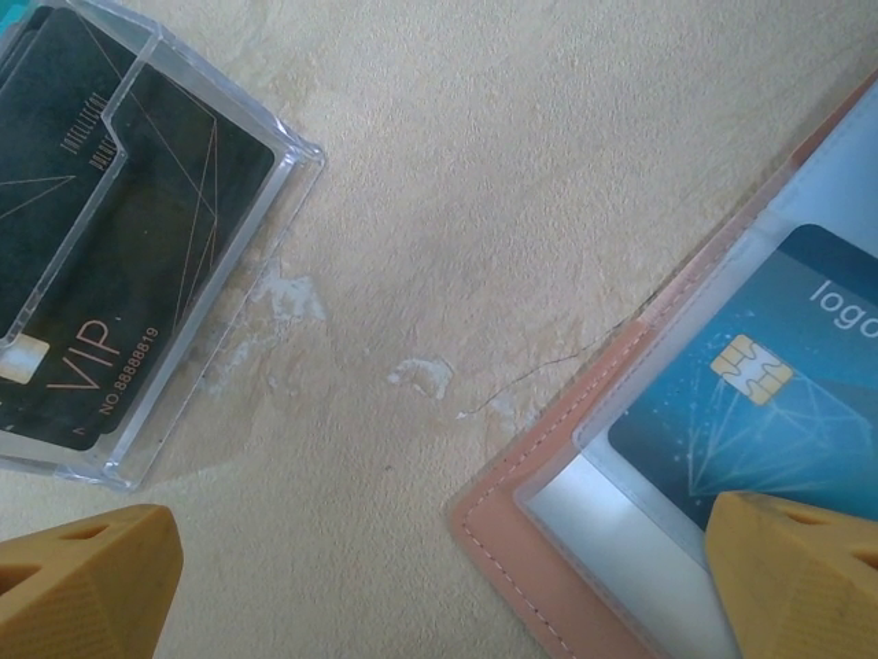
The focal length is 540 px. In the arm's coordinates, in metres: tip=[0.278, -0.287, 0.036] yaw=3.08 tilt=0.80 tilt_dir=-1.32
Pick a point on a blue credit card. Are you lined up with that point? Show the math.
Blue credit card: at (768, 412)
Where the gripper would land if lowered straight down: (468, 515)
Gap right in the image ≈ 0.057 m
Gap up in the image ≈ 0.019 m
Image right, in the arm's axes = (cos(yaw), sin(yaw)) = (cos(3.08), sin(3.08)) = (-0.998, 0.062)
Image up, in the arm's axes = (-sin(yaw), cos(yaw)) = (-0.062, -0.998)
Move = gap right × image right + gap up × image up = 0.057 × (-0.998, 0.062) + 0.019 × (-0.062, -0.998) = (-0.058, -0.015) m
Goal = tip + move = (0.278, -0.287) + (-0.058, -0.015) = (0.220, -0.302) m
Distance to move = √((-0.058)² + (-0.015)²) = 0.060 m
Lined up (within 0.02 m)? 0.060 ≥ 0.02, so no
